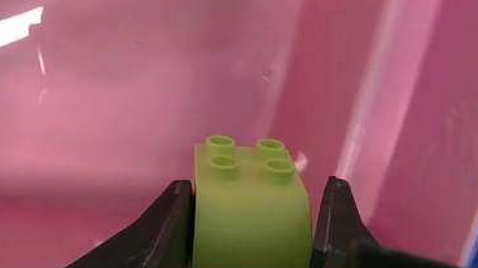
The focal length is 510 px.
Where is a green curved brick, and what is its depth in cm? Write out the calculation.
Pixel: (251, 231)
Endpoints: (196, 206), (310, 210)
Span in pixels = sqrt((310 - 196)^2 + (210 - 206)^2) = 114 px
True span: about 2.9 cm
Distance from the camera = focal length * true span / span in pixels = 510 * 2.9 / 114 = 13.0 cm
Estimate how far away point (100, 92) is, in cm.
22.1
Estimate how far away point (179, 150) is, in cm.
24.1
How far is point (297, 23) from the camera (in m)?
0.238
